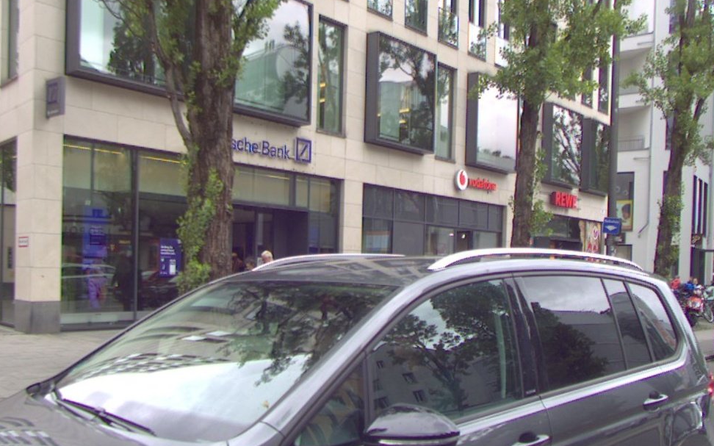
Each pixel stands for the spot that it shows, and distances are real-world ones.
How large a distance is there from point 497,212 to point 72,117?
17.5 m

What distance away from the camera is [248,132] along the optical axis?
18411 millimetres

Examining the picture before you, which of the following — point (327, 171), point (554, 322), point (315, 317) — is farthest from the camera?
point (327, 171)

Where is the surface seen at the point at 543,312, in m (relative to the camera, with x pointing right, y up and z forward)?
(0.74, -0.35, 2.95)

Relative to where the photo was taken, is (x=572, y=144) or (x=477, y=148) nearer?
(x=477, y=148)

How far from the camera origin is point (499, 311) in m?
5.01

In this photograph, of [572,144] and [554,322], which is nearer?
[554,322]

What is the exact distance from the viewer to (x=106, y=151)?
1642 centimetres

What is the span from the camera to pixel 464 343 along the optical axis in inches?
125

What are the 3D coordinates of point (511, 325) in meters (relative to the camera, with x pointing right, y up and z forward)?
(0.63, -0.41, 3.02)

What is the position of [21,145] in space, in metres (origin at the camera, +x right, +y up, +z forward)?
(-6.84, 1.54, 14.54)

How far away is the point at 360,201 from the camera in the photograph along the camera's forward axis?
21705 millimetres

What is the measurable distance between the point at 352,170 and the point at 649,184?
29.8m

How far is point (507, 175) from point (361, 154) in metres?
8.65

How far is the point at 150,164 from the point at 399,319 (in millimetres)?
15763

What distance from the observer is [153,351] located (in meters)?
3.23

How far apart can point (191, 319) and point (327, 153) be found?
1738 centimetres

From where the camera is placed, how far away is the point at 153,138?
639 inches

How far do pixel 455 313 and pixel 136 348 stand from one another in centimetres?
145

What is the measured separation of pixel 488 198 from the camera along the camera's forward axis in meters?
27.4

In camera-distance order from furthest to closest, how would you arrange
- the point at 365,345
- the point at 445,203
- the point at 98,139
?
the point at 445,203 > the point at 98,139 > the point at 365,345

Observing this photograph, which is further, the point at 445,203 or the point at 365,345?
the point at 445,203

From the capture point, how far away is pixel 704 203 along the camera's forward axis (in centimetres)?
4946
